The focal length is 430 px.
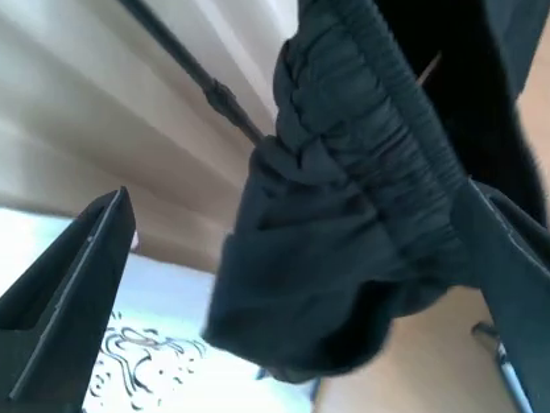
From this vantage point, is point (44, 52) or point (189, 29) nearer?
point (44, 52)

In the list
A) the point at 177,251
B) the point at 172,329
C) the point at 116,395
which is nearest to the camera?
the point at 116,395

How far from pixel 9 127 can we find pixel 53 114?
0.211 feet

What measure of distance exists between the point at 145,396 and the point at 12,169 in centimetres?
35.7

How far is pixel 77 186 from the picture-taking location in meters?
0.689

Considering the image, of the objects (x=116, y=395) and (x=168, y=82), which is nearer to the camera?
(x=116, y=395)

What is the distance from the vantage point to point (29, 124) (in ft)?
2.051

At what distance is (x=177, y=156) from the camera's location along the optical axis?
88.2 centimetres

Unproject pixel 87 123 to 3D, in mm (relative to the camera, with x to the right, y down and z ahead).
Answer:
(-304, -136, 690)

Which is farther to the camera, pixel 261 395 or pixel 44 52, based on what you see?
pixel 261 395

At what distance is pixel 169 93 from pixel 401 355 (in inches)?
34.53

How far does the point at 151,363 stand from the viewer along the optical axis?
1.826 feet

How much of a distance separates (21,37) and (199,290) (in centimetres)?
55.3

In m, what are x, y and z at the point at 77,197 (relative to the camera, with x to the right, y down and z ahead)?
(-0.314, -0.015, 0.672)

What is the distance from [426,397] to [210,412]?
0.696m

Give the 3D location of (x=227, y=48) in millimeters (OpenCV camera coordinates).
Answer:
(-104, -347, 941)

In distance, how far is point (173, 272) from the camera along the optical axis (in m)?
0.841

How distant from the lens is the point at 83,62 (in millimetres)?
622

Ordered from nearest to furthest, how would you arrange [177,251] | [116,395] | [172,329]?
[116,395] → [172,329] → [177,251]

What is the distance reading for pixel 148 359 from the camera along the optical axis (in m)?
0.554

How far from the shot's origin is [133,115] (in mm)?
737

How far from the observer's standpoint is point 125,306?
0.641 metres

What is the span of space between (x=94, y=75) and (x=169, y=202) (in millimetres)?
386
